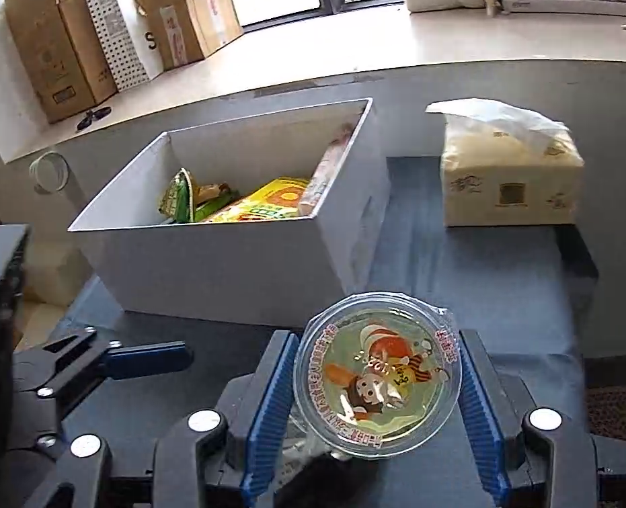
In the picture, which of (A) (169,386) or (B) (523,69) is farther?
(B) (523,69)

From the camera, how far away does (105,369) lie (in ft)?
0.685

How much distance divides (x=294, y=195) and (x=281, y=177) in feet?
0.209

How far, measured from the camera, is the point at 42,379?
17.9 cm

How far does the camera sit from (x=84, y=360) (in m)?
0.202

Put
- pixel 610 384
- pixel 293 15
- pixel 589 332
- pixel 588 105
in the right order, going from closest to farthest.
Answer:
pixel 588 105, pixel 589 332, pixel 610 384, pixel 293 15

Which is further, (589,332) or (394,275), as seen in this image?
(589,332)

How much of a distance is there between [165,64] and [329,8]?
1.410 feet

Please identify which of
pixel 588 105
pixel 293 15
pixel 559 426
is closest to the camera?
pixel 559 426

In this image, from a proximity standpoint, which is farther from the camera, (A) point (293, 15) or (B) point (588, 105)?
(A) point (293, 15)

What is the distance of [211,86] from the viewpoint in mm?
607

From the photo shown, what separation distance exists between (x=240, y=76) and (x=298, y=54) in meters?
0.103

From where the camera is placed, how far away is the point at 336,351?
11.2cm

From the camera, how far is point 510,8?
0.578 metres

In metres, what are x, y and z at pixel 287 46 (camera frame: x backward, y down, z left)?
(-0.699, -0.383, 0.057)

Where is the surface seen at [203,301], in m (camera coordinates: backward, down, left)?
(-0.379, 0.045, 0.104)

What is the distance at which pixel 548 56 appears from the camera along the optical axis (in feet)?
1.268

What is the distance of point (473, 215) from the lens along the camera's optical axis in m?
0.384

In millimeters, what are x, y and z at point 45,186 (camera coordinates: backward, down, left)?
(-707, -127, 551)

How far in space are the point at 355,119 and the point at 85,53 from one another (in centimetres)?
76.3

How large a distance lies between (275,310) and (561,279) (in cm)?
25.5

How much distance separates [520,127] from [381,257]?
0.597 feet

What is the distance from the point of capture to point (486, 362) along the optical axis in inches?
3.73
